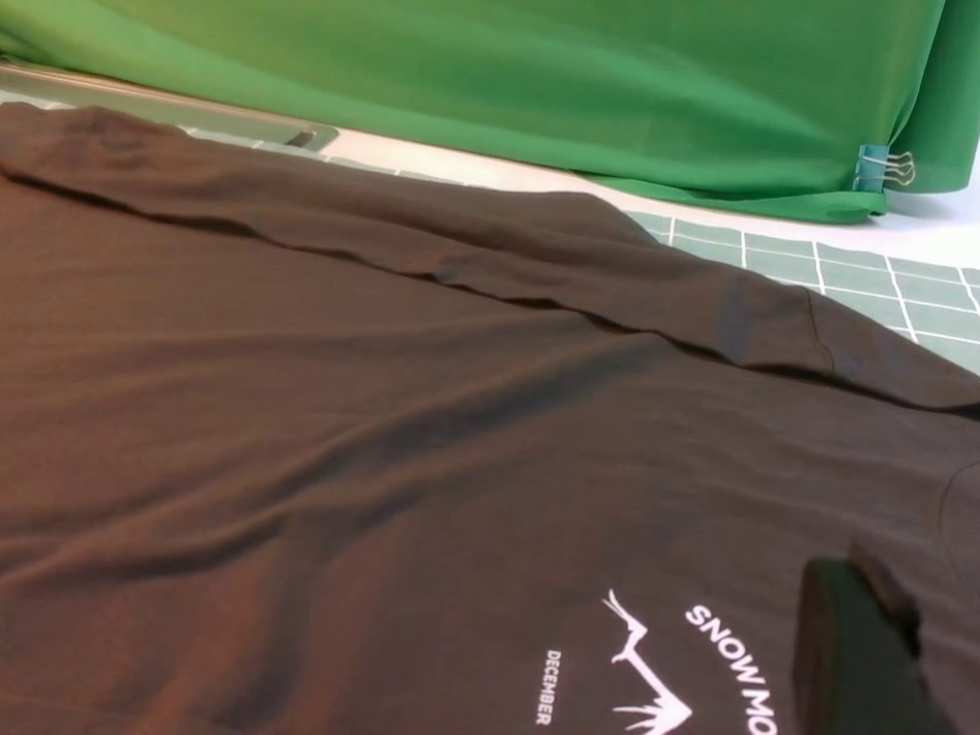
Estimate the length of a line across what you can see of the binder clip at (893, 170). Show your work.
Actual span ≈ 4.5 cm
Endpoints: (856, 167), (916, 172)
Span in the image = √((916 - 856)² + (172 - 167)²) = 60 px
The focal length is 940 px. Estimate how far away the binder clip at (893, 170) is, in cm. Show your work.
Distance from the camera = focal length · actual span / span in the image = 940 · 4.5 / 60 = 70.5 cm
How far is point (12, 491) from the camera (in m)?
0.34
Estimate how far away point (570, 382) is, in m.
0.45
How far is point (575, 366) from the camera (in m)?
0.46
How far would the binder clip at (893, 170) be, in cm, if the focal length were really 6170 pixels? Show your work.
Distance from the camera = focal length · actual span / span in the image = 6170 · 4.5 / 60 = 462.8 cm
